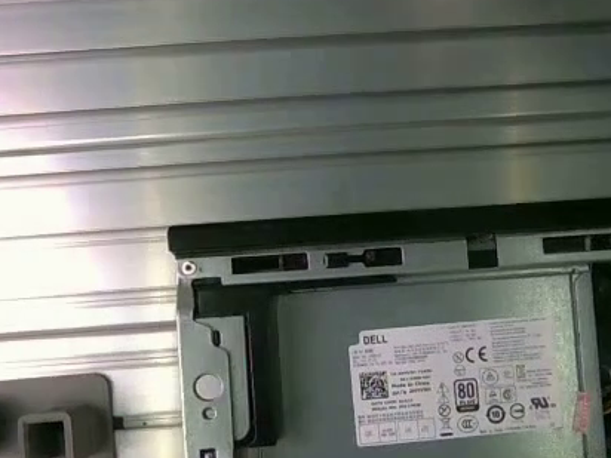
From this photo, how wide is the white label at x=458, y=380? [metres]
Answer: That'd be about 0.042 m.
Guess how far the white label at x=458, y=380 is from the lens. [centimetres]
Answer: Roughly 21.8 cm from the viewpoint.
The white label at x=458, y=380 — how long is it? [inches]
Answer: It's about 3.0 in long.
